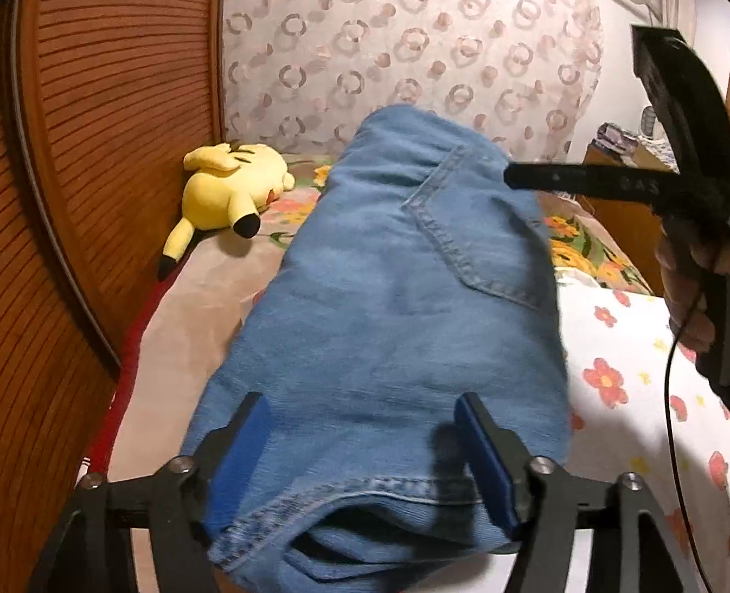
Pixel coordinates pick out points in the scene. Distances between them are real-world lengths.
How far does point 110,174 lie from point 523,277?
622 millimetres

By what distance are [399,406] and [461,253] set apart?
0.276 ft

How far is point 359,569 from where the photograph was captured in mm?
78

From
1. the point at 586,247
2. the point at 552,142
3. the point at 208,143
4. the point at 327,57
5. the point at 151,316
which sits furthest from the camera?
the point at 552,142

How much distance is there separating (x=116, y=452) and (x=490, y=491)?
47.8 centimetres

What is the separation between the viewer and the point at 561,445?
0.343 feet

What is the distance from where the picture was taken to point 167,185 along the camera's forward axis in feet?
2.083

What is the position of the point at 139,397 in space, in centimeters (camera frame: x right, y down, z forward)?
(-32.6, 14.1, 38.9)

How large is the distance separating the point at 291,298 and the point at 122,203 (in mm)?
564

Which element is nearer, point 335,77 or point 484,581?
point 484,581

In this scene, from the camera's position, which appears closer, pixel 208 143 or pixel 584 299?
pixel 584 299

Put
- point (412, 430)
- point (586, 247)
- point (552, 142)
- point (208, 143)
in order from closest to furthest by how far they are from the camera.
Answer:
point (412, 430)
point (208, 143)
point (586, 247)
point (552, 142)

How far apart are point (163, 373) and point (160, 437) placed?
101 mm

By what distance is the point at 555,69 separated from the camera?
4.347 feet

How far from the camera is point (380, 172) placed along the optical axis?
0.622ft

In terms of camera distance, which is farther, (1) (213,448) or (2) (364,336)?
(2) (364,336)

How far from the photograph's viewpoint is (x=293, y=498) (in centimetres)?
8.2

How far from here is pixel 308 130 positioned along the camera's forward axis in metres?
1.682

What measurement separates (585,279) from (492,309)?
2.281 feet

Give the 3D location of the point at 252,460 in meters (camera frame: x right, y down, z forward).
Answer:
(-0.032, 0.046, 0.084)

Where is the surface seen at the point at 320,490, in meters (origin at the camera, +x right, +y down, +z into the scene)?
(-0.013, 0.055, 0.084)

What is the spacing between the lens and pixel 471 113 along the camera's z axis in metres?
1.593

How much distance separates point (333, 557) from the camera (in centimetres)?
8.0
